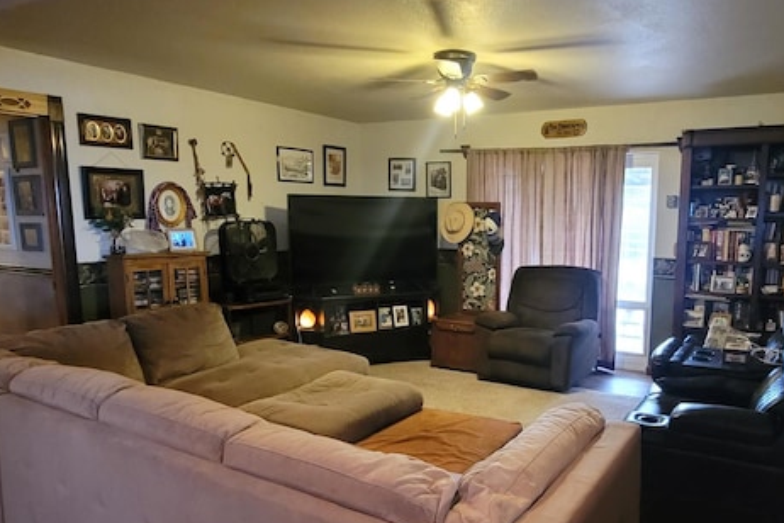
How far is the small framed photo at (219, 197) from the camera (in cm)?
480.1
